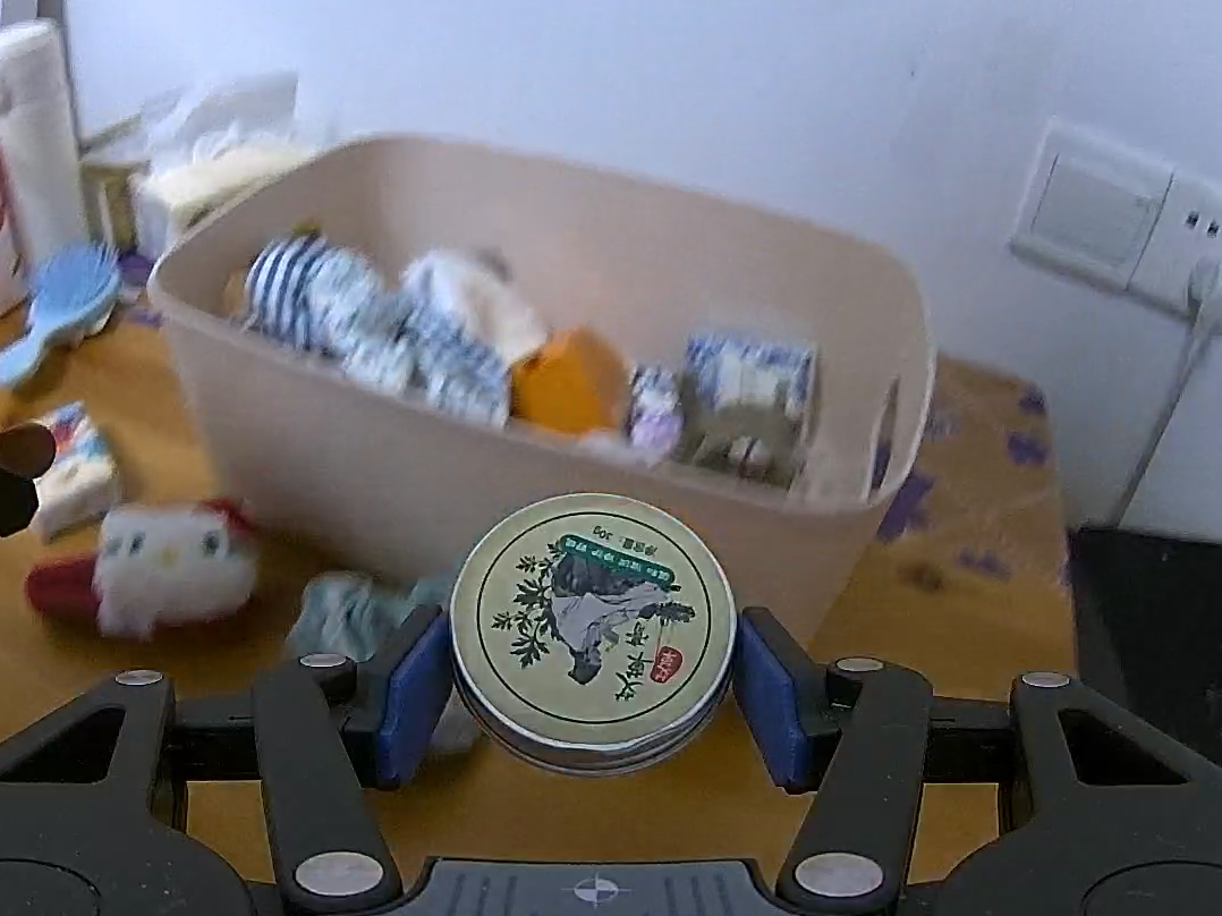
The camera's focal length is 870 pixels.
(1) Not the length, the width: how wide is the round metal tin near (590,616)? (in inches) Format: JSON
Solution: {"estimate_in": 1.6}
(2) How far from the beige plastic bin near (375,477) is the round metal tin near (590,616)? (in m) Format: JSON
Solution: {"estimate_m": 0.173}
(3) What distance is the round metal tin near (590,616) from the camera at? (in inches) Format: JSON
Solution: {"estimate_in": 5.0}
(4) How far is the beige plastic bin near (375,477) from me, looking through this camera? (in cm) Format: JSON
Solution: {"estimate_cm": 28.4}
